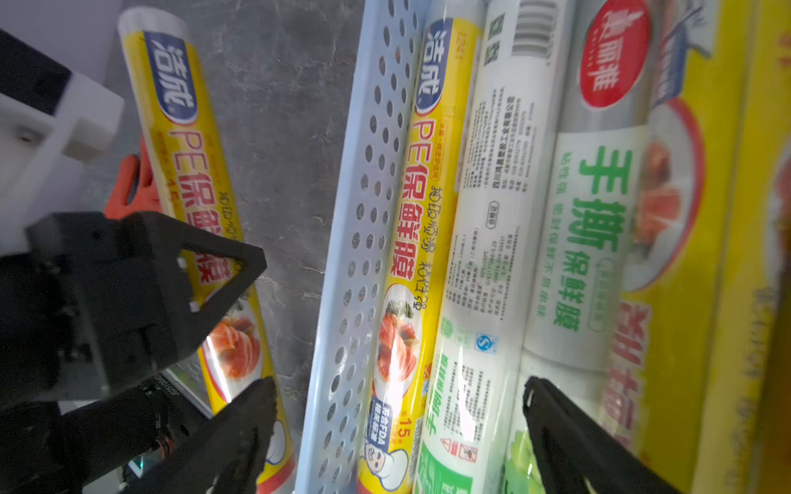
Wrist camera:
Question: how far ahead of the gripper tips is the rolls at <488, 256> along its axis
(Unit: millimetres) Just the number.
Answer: 62

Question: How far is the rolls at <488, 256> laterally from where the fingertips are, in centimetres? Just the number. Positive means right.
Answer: 4.2

